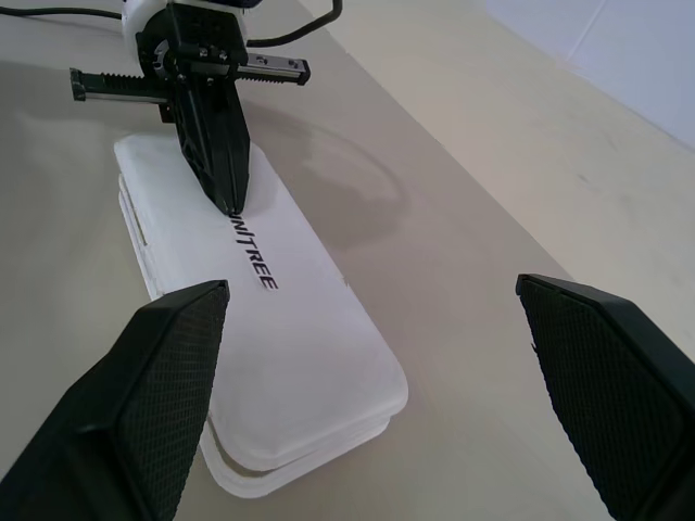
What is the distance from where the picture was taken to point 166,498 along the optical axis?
0.067 m

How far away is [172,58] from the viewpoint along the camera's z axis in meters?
0.221

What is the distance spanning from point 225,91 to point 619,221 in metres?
0.400

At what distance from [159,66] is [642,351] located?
0.257 metres

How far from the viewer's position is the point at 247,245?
21.5 centimetres

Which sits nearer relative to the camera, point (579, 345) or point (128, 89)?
point (579, 345)

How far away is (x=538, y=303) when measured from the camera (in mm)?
94

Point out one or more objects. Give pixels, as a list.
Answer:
- pencil case [305, 359]

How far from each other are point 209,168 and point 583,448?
7.83 inches

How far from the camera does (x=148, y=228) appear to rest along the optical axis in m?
0.207

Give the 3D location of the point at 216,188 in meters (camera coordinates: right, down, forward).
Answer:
(-0.064, -0.037, 0.220)

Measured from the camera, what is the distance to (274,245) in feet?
0.727

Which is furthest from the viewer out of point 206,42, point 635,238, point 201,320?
point 635,238

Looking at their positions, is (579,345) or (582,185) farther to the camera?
(582,185)

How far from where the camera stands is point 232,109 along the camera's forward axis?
0.238 meters

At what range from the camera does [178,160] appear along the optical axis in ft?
0.797

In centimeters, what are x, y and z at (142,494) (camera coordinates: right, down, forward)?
(-2.8, 3.3, 6.0)
